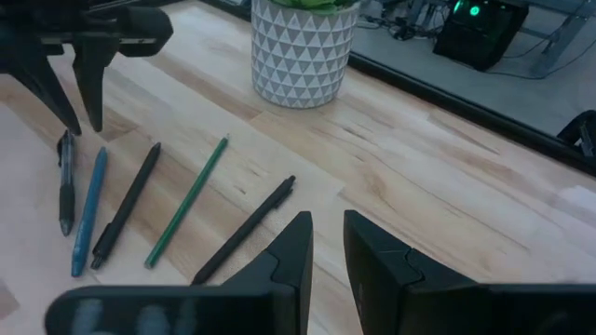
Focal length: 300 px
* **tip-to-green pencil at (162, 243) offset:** 0.128 metres to the left, then 0.095 metres down, then 0.123 metres forward
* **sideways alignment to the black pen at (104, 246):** 0.171 metres to the left
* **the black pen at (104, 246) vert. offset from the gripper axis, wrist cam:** 0.092 metres down
